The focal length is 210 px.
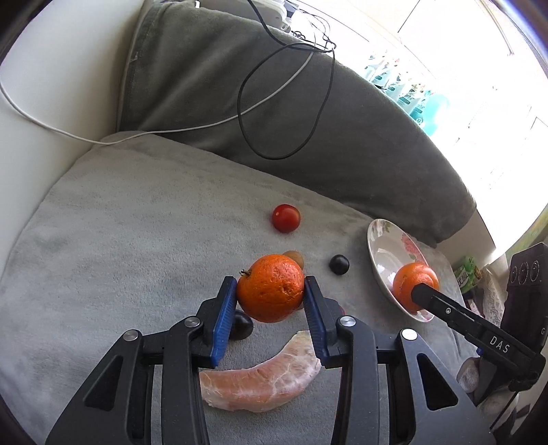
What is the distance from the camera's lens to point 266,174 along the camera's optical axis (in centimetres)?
29.6

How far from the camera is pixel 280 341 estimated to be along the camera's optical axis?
0.155 m

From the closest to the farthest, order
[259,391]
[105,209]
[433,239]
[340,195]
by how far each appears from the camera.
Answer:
1. [259,391]
2. [105,209]
3. [340,195]
4. [433,239]

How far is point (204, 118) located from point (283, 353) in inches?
11.41

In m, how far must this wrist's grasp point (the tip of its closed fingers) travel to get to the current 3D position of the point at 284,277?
0.029

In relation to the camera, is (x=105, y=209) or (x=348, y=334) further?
(x=105, y=209)

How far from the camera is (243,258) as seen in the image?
19.2 cm

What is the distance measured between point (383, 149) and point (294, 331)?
0.298 m

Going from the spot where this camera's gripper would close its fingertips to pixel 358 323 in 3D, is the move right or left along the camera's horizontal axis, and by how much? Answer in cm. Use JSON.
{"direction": "right", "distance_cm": 3.7}

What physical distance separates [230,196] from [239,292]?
146mm

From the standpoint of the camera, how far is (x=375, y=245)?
282 mm

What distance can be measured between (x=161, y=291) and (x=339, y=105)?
0.295m

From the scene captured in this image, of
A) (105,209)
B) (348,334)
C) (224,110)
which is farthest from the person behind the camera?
(224,110)

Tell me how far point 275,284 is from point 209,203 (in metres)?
0.141

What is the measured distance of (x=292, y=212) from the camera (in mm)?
230

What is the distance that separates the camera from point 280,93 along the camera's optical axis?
0.756ft

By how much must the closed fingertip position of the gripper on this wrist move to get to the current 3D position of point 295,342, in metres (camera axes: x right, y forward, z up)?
(0.021, 0.023, -0.060)

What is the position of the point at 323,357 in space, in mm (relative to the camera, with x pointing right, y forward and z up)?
(20, 65, -48)

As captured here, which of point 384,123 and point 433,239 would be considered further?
point 433,239

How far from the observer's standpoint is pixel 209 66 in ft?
0.637

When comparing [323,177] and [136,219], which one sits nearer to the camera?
[136,219]

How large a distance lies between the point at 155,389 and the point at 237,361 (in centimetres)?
6.5

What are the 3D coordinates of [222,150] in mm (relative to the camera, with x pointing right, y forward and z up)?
(-69, 288, 113)

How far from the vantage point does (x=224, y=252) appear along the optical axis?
0.611ft

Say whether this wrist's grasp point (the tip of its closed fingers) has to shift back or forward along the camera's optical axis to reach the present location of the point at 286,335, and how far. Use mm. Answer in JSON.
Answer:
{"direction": "forward", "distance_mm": 30}

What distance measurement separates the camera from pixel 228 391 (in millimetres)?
97

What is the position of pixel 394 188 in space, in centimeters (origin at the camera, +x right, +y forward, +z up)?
(24.0, 34.9, 7.5)
